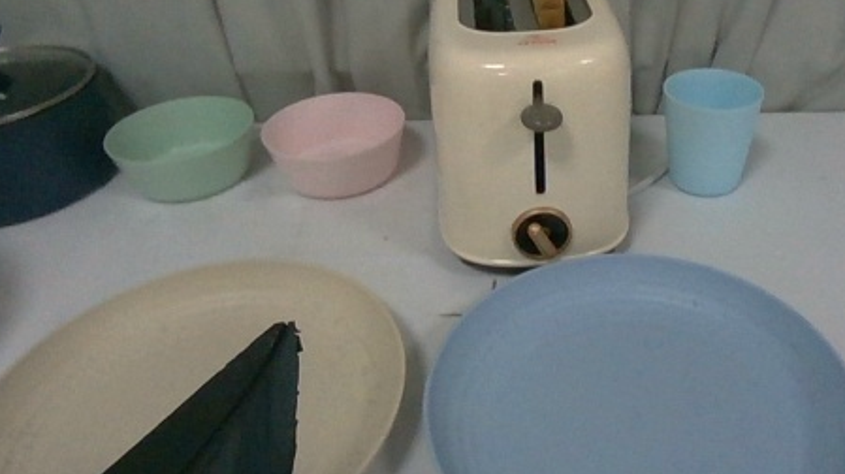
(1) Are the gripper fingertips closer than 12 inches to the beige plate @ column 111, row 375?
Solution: Nope.
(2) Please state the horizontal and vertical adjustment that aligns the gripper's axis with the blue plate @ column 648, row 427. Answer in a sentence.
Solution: For a straight-on approach to the blue plate @ column 648, row 427, shift the end effector 2.5 inches to the right and 10.0 inches down.
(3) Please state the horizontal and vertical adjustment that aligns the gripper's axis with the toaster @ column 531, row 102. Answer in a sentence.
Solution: The in-plane displacement from the gripper axis to the toaster @ column 531, row 102 amounts to 0.1 inches to the right and 5.0 inches down.
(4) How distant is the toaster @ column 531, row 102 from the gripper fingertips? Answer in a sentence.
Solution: From the fingertips, the distance to the toaster @ column 531, row 102 comes to 14.1 inches.
